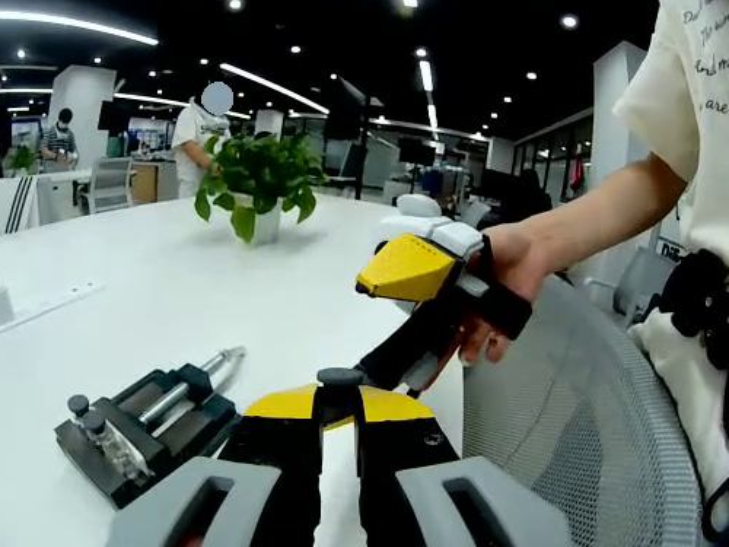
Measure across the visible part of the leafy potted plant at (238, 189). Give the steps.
Actual span ≈ 28.7 cm
Edge pixels: (198, 190), (311, 188)
Span in pixels = √((311 - 198)² + (190 - 188)²) = 113 px
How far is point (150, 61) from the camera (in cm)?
417.5
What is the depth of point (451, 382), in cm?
34.1
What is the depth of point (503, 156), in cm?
499.1
